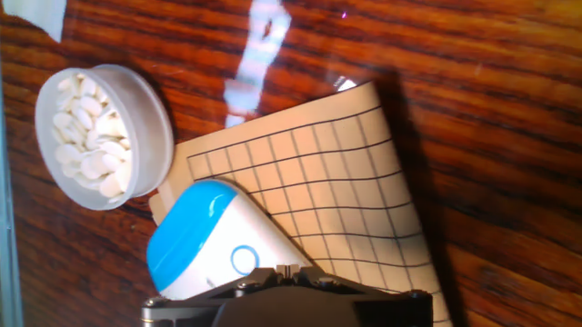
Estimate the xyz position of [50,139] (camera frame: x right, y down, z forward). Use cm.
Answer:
(-22.8, -1.9, 38.7)

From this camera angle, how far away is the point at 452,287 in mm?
298

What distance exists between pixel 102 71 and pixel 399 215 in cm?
27.0

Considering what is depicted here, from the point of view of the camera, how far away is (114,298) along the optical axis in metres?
0.490

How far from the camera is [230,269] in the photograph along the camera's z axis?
33.8 cm

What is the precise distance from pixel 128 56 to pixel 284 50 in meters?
0.163

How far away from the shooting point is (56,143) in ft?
1.269

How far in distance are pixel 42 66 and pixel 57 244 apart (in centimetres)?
22.1

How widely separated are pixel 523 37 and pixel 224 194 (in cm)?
23.7

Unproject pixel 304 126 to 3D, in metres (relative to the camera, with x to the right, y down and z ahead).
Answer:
(0.008, -0.024, 0.302)

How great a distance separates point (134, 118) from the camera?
33.8 centimetres

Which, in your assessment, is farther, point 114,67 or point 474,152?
point 114,67

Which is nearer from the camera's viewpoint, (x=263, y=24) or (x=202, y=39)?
(x=263, y=24)

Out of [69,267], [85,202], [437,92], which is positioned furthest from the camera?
[69,267]

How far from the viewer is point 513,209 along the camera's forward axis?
0.265 m

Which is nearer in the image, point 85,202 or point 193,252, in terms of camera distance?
point 193,252

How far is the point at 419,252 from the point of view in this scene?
274 mm

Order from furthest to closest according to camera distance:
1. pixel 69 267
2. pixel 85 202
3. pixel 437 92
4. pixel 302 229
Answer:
pixel 69 267 → pixel 85 202 → pixel 302 229 → pixel 437 92

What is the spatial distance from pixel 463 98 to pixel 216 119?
19.7 centimetres

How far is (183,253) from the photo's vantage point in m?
0.357

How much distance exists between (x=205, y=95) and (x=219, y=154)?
52mm

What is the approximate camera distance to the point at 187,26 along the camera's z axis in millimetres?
341

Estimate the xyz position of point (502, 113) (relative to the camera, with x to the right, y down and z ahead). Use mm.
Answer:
(127, -29, 252)
